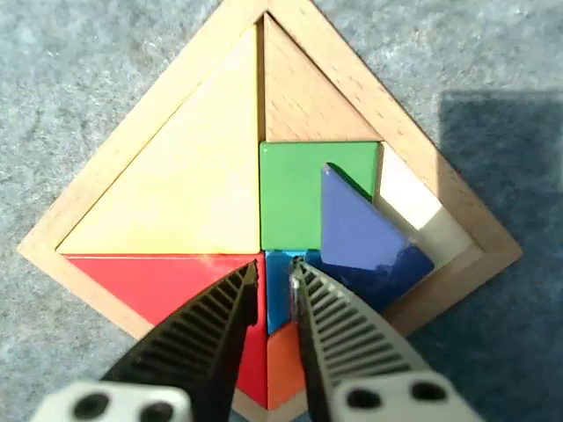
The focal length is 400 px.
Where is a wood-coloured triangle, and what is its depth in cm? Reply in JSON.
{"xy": [303, 98], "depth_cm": 11.4}
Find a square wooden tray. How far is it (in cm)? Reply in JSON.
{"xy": [141, 134], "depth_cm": 11.9}
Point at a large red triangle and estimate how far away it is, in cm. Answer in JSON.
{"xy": [158, 281], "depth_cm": 13.7}
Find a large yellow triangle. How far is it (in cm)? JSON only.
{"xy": [176, 185], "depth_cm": 12.4}
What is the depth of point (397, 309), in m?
0.142
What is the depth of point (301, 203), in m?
0.125
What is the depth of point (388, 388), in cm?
7.4
